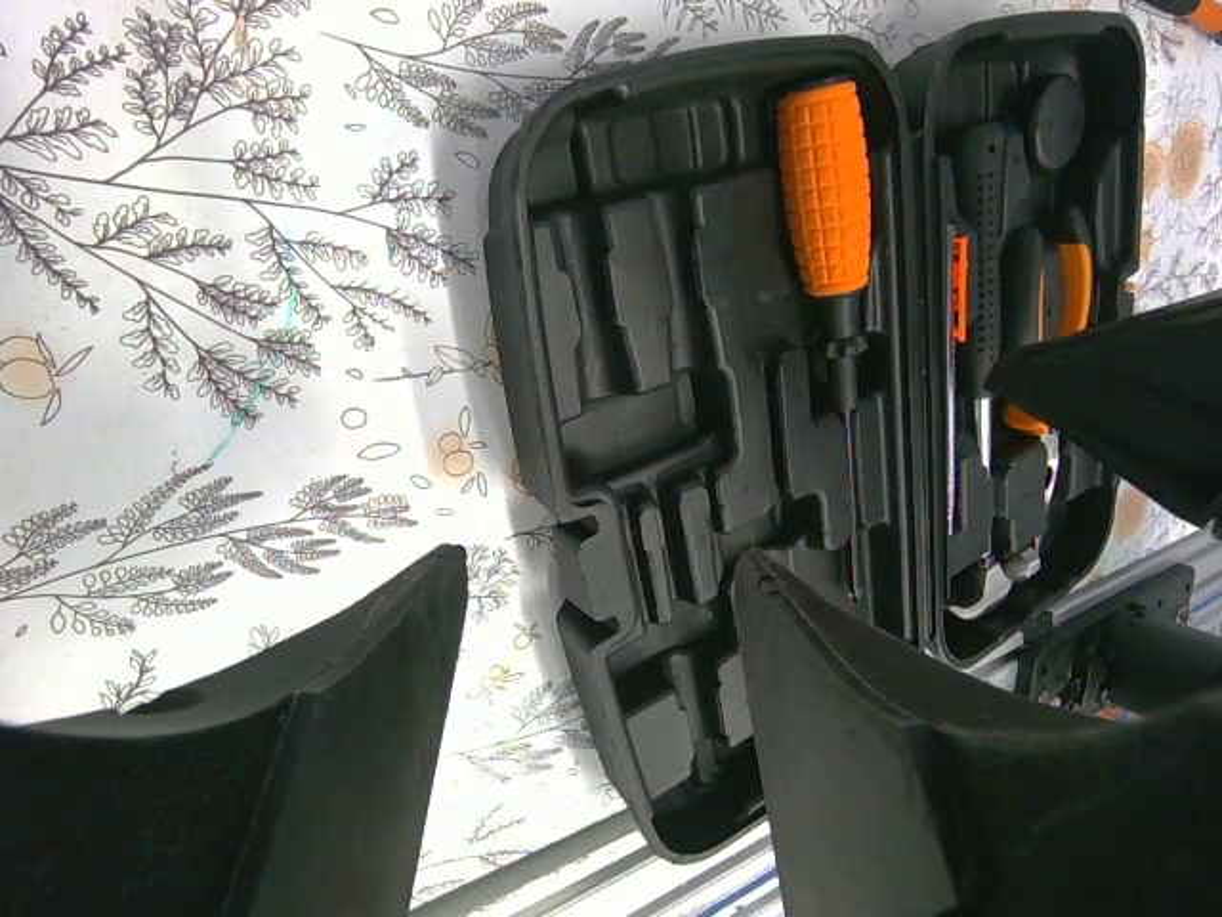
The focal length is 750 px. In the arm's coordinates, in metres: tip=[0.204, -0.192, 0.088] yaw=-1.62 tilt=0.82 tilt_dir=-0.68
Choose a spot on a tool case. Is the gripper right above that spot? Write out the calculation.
Tool case: pixel (680, 430)
Where the gripper would land: (452, 476)
Offset right in the picture ≈ 0.073 m
Offset up in the picture ≈ 0.008 m
Picture right, in the arm's axes = (cos(yaw), sin(yaw)) = (cos(-1.62), sin(-1.62)) = (-0.049, -0.999)
Picture up, in the arm's axes = (-sin(yaw), cos(yaw)) = (0.999, -0.049)
Move = offset right × picture right + offset up × picture up = 0.073 × (-0.049, -0.999) + 0.008 × (0.999, -0.049) = (0.004, -0.073) m
Target = tip + move = (0.204, -0.192) + (0.004, -0.073) = (0.208, -0.265) m
Length of the move = √(0.004² + (-0.073)²) = 0.073 m
Lined up (within 0.02 m)? 0.073 ≥ 0.02, so no
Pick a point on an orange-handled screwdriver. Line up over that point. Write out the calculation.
Orange-handled screwdriver: pixel (825, 157)
Where the gripper would land: (452, 476)
Offset right in the picture ≈ 0.108 m
Offset up in the picture ≈ 0.091 m
Picture right, in the arm's axes = (cos(yaw), sin(yaw)) = (cos(-1.62), sin(-1.62)) = (-0.049, -0.999)
Picture up, in the arm's axes = (-sin(yaw), cos(yaw)) = (0.999, -0.049)
Move = offset right × picture right + offset up × picture up = 0.108 × (-0.049, -0.999) + 0.091 × (0.999, -0.049) = (0.086, -0.112) m
Target = tip + move = (0.204, -0.192) + (0.086, -0.112) = (0.290, -0.304) m
Length of the move = √(0.086² + (-0.112)²) = 0.141 m
Lined up already (within 0.02 m)? 0.141 ≥ 0.02, so no
